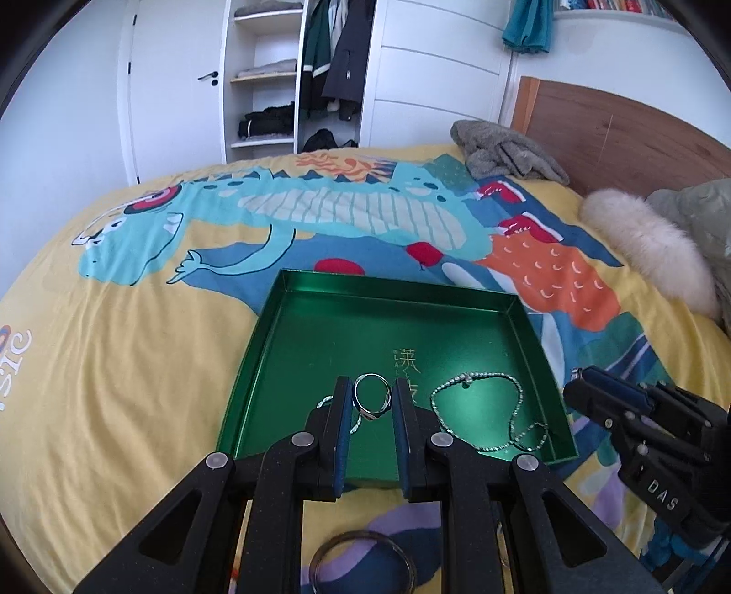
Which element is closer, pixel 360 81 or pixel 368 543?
pixel 368 543

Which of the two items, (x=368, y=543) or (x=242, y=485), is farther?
(x=368, y=543)

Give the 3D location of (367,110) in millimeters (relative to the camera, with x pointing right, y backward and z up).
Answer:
(-22, -1114, 974)

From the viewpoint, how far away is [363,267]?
37.9 centimetres

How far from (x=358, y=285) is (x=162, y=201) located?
623 mm

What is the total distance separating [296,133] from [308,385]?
4.638ft

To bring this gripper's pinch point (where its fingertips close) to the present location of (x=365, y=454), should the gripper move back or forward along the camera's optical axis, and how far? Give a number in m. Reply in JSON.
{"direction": "forward", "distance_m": 0.077}

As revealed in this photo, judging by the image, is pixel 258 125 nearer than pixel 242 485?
No

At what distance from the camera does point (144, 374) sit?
0.727ft

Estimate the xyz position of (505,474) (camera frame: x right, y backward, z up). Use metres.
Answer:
(0.038, -0.065, -0.047)

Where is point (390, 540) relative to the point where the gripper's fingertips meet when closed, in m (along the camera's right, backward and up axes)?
(0.013, -0.019, -0.126)

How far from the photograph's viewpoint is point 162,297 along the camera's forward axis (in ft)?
0.990

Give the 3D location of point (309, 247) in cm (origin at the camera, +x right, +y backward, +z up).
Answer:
(-9.2, -40.2, 9.4)

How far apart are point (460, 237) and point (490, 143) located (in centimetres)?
38.9

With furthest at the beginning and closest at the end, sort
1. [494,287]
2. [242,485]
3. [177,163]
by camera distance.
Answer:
[177,163]
[494,287]
[242,485]

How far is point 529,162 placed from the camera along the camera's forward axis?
22.45 inches

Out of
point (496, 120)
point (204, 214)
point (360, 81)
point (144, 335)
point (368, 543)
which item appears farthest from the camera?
point (496, 120)

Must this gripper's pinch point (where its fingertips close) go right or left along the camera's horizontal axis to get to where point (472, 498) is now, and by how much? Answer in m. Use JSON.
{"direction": "right", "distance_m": 0.026}

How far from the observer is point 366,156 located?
872mm

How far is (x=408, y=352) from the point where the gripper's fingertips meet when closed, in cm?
16.4

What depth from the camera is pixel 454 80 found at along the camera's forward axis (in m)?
1.013

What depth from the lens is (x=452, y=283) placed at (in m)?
0.367

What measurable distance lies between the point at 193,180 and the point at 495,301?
2.857 feet

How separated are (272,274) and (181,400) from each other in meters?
0.200

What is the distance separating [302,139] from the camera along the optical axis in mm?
1291

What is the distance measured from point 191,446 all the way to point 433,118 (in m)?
1.542

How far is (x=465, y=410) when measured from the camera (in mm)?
245
